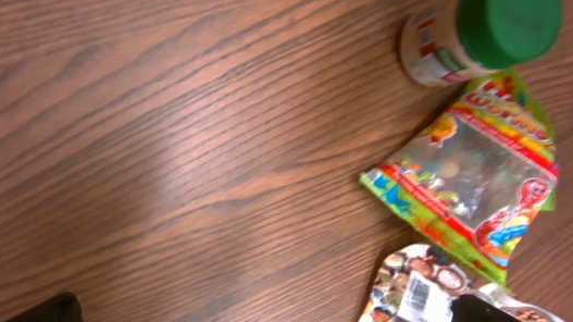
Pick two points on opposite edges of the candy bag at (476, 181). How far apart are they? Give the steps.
Actual span ≈ 13.2 cm
Edges: (428, 235), (541, 110)
Span in the image = √((541 − 428)² + (235 − 110)²) = 169 px
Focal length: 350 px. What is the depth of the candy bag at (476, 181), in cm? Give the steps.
Distance from the camera = focal length × actual span / span in the image = 350 × 13.2 / 169 = 27.3 cm
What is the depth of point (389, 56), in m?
0.291
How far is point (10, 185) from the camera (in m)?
0.215
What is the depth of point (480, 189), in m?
0.259
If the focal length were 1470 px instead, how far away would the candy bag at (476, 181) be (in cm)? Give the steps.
Distance from the camera = focal length × actual span / span in the image = 1470 × 13.2 / 169 = 114.8 cm
